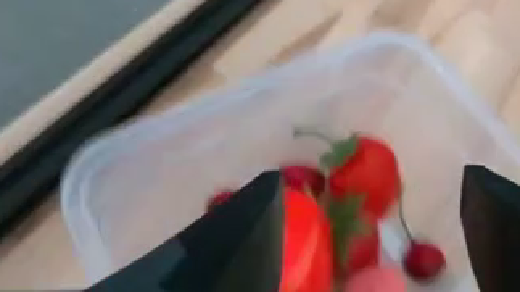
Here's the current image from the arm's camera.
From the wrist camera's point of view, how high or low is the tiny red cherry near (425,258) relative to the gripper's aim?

0.112 m down

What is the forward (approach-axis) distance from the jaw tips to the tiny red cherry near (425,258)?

about 0.127 m

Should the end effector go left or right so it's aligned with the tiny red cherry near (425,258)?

right

